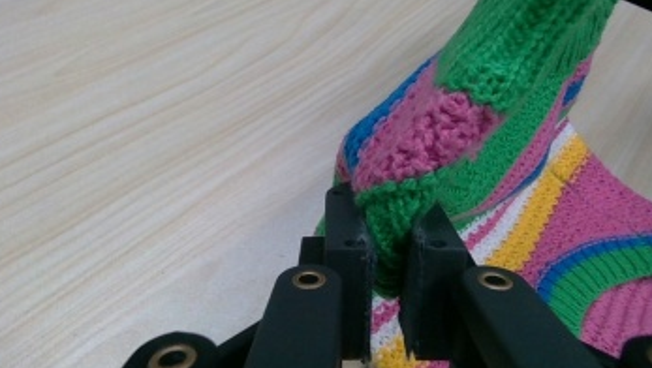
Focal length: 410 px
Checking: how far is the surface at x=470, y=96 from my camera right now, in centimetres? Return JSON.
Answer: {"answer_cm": 8.4}
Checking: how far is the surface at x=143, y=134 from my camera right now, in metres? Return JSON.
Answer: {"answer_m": 0.220}
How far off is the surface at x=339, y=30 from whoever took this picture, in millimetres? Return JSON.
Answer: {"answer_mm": 292}
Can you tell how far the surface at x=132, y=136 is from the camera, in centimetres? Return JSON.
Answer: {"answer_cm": 21.8}
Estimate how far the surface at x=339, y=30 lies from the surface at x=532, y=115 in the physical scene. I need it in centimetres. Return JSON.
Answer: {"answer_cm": 19.3}
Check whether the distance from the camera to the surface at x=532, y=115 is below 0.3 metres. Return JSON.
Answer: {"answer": true}
